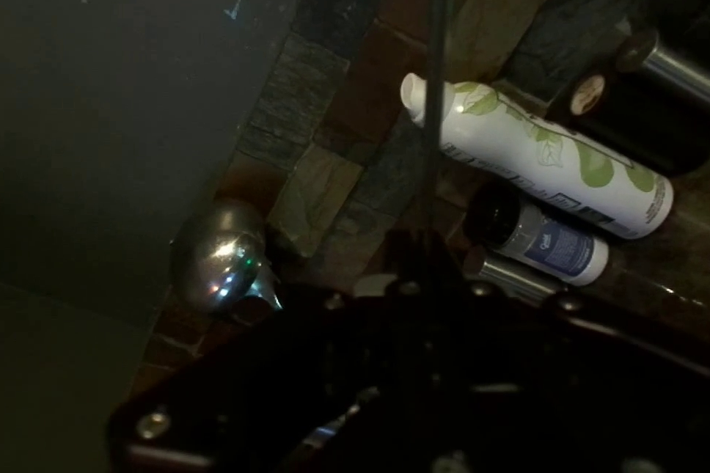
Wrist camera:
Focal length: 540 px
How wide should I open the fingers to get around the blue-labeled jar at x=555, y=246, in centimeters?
4.1

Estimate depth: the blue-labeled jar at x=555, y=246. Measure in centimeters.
40.0

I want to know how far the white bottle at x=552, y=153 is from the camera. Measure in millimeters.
355

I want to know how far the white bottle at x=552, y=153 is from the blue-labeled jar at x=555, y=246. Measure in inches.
3.2

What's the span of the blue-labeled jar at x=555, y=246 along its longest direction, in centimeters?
11.0

